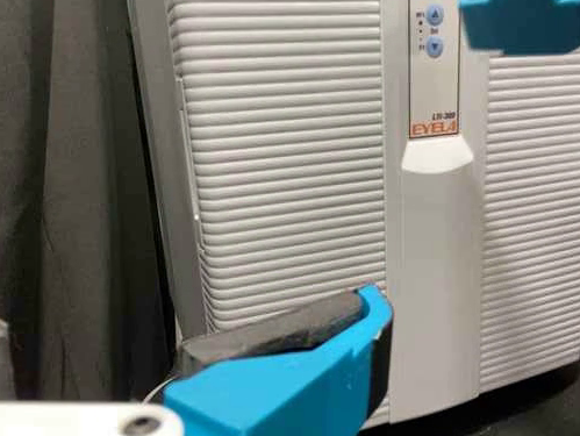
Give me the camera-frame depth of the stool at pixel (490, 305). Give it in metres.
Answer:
I don't see any stool in this image.
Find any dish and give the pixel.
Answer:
I can't find the dish in this picture.
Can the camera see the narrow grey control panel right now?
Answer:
Yes.
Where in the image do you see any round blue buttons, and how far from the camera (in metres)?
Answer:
(434, 16), 0.334 m
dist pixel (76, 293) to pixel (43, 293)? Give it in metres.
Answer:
Roughly 0.051 m.
